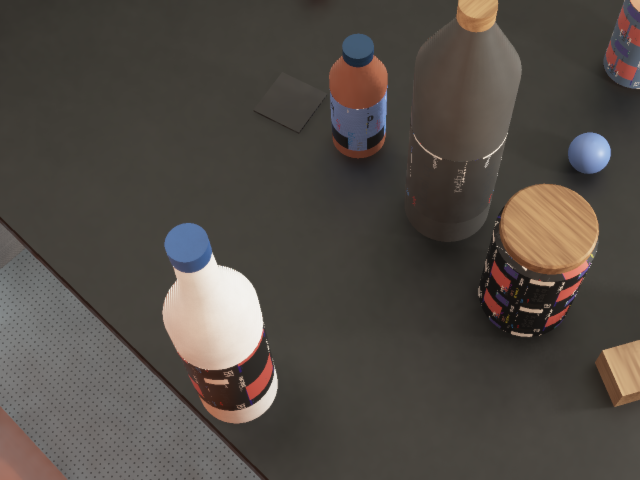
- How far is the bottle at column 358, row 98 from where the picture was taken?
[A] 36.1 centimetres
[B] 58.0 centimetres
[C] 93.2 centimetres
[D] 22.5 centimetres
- C
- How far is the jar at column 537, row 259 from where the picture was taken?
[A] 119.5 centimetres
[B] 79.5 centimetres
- B
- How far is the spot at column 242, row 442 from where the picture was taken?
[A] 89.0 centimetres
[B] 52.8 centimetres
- A
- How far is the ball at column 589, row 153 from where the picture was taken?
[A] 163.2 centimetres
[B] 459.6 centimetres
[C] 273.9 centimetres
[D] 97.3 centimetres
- D
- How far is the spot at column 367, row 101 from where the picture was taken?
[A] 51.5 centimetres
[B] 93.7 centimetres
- B
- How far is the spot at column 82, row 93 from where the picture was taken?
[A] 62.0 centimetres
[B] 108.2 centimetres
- B
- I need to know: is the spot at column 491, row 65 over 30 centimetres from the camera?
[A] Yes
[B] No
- A
